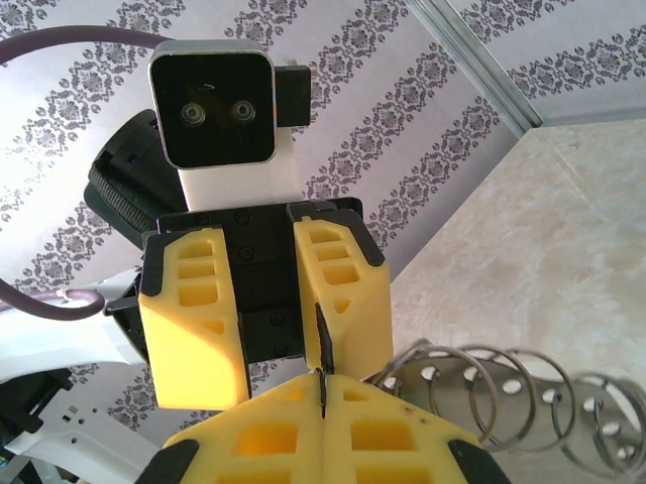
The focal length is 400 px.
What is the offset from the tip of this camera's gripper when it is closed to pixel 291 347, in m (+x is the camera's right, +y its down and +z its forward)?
(-0.015, 0.009, 0.082)

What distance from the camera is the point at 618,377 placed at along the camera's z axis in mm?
332

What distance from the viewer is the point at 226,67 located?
142 millimetres

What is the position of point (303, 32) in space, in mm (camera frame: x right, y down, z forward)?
(-34, -365, 674)

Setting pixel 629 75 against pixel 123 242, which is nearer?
pixel 629 75

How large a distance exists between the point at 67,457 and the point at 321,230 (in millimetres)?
425

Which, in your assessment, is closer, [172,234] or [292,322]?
[172,234]

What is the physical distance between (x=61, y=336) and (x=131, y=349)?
0.204 feet

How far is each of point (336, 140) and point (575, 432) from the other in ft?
1.84

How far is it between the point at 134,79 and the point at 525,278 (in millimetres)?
661

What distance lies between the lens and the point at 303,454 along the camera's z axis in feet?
0.20

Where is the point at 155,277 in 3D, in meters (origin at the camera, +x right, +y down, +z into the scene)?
(-0.050, 0.009, 0.118)

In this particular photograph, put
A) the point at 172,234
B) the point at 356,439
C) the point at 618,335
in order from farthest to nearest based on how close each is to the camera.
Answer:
the point at 618,335, the point at 172,234, the point at 356,439

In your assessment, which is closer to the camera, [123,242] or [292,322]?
[292,322]

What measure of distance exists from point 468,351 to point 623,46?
43.6 cm

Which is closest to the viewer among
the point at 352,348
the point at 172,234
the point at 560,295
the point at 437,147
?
the point at 352,348

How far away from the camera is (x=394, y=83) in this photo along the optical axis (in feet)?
2.36

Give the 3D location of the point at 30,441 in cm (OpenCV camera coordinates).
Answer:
(-28.2, 18.8, 37.9)

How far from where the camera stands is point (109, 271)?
2.332ft

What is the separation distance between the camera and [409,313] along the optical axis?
638mm

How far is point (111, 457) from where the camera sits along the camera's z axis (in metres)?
0.42

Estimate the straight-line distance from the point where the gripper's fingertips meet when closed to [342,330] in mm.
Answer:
17

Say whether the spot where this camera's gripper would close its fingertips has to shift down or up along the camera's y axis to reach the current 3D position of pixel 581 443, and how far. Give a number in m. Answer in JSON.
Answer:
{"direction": "down", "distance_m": 0.126}

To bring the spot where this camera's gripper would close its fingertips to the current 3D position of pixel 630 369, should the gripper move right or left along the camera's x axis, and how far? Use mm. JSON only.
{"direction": "right", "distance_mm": 257}

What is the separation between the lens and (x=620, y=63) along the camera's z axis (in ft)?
1.72

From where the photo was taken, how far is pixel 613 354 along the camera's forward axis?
1.142 ft

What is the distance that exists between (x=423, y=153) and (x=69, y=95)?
619 mm
